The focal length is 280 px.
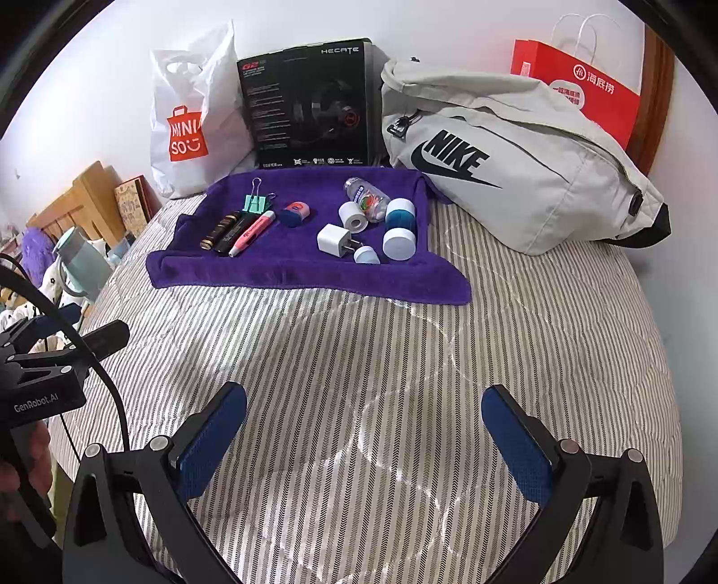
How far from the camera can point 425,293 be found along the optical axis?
263 millimetres

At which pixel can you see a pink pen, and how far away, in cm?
(254,232), 33.3 cm

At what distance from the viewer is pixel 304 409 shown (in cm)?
21.5

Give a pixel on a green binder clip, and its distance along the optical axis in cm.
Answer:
(256, 202), 36.6 cm

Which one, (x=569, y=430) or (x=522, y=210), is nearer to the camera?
(x=569, y=430)

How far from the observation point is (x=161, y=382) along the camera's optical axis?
22.7 cm

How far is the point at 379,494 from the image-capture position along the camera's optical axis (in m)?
0.17

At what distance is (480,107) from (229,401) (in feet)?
1.32

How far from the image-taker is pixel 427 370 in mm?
232

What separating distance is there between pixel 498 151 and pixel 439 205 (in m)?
0.13

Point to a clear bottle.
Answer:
(367, 198)

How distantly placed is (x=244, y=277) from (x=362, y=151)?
0.972ft

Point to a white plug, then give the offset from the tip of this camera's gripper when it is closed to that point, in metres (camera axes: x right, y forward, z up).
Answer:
[333, 241], offset (-0.035, 0.163, 0.107)

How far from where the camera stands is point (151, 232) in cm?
39.5

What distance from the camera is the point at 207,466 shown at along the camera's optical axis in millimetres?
69

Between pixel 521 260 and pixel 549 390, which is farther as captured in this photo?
pixel 521 260

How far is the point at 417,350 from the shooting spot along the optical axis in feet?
0.80

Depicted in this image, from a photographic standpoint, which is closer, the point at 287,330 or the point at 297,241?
the point at 287,330

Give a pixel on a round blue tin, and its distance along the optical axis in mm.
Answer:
[296,214], 335 mm

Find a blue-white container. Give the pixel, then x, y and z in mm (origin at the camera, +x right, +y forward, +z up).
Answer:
(400, 227), at (39, 290, 85)

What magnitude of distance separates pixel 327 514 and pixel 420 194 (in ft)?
1.18

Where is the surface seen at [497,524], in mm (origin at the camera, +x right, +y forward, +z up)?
(104, 146, -171)

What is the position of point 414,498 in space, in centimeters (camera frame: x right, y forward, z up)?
(3.7, 16.8, -14.4)
